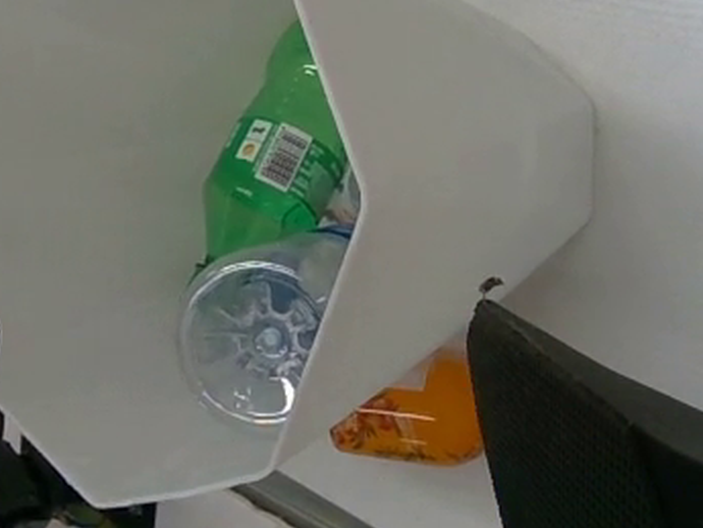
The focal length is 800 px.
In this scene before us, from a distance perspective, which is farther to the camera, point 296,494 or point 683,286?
point 296,494

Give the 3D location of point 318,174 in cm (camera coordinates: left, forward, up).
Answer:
(1.6, 38.0, 4.3)

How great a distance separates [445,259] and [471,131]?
0.043 m

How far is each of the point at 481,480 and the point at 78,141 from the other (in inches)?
12.76

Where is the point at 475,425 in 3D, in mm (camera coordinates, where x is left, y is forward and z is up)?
(-69, 466, -90)

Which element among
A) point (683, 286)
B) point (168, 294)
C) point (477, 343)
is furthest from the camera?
point (683, 286)

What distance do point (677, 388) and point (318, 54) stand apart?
325 millimetres

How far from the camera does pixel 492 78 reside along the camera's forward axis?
11.81 inches

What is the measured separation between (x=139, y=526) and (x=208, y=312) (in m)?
0.422

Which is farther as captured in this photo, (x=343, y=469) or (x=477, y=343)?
(x=343, y=469)

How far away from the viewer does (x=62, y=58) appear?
33.6 cm

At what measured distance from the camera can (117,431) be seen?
1.013ft

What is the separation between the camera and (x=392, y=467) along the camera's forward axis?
1.829ft

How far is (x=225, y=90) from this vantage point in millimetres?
413

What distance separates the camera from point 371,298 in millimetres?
230

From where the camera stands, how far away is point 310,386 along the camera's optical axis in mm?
227

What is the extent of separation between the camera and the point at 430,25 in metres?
0.266

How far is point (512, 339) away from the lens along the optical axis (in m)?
0.128

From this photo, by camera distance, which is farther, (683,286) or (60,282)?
(683,286)

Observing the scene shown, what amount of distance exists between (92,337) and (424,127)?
0.197 m

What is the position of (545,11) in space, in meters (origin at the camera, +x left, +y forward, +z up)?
(-0.108, 0.454, 0.142)

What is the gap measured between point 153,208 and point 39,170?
2.54 inches

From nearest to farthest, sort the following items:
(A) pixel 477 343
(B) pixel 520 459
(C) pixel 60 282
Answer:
(B) pixel 520 459, (A) pixel 477 343, (C) pixel 60 282
